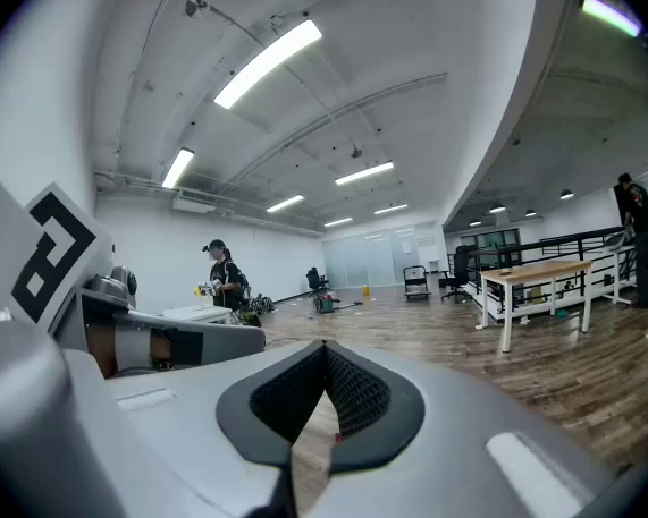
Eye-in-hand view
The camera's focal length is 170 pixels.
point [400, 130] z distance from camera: 2.6 m
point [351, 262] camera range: 5.6 m
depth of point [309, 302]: 4.9 m
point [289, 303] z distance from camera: 5.1 m
